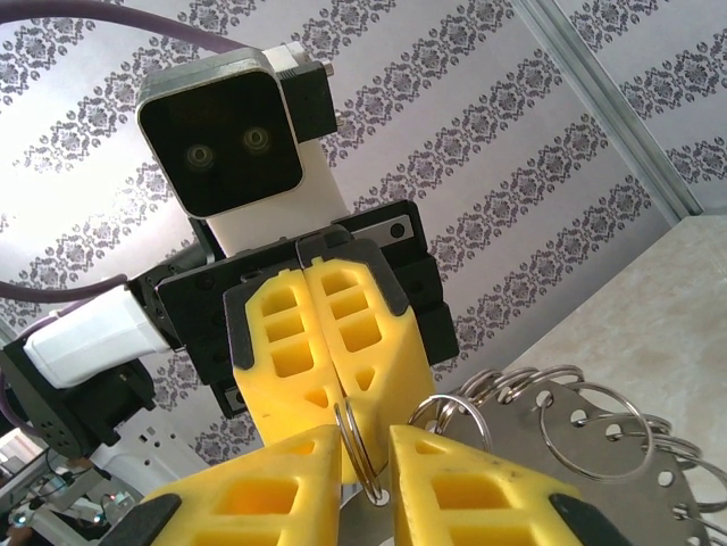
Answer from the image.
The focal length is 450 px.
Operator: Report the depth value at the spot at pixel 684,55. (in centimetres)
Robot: approximately 58.6 cm
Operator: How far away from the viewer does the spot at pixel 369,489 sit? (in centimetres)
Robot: approximately 9.9 cm
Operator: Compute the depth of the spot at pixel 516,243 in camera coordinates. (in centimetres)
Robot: approximately 77.9 cm
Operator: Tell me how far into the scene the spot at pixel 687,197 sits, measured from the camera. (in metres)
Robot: approximately 0.753 m
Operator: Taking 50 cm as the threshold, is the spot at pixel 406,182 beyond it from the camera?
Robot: yes
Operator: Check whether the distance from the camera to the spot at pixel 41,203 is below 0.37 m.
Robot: no
